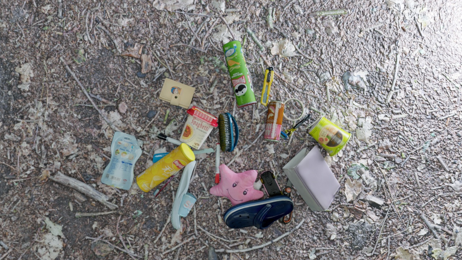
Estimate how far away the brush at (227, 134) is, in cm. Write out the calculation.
Edges: (227, 112), (230, 151)
Actual size parallel to the image plane ≈ 14.4 cm
Apparent size = √((230 − 227)² + (151 − 112)²) = 39 px
Focal length ≈ 330 px
Distance from the camera = focal length × actual size / apparent size = 330 × 14.4 / 39 = 121.8 cm
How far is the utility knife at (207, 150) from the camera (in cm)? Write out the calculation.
Edges: (152, 158), (212, 148)
Actual size parallel to the image plane ≈ 22.1 cm
Apparent size = √((212 − 152)² + (158 − 148)²) = 61 px
Distance from the camera = focal length × actual size / apparent size = 330 × 22.1 / 61 = 119.6 cm
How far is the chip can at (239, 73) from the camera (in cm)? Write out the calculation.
Edges: (230, 41), (247, 105)
Actual size parallel to the image plane ≈ 24.1 cm
Apparent size = √((247 − 230)² + (105 − 41)²) = 66 px
Distance from the camera = focal length × actual size / apparent size = 330 × 24.1 / 66 = 120.5 cm
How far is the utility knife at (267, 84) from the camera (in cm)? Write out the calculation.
Edges: (270, 66), (264, 105)
Actual size parallel to the image plane ≈ 14.7 cm
Apparent size = √((270 − 264)² + (105 − 66)²) = 39 px
Distance from the camera = focal length × actual size / apparent size = 330 × 14.7 / 39 = 124.4 cm
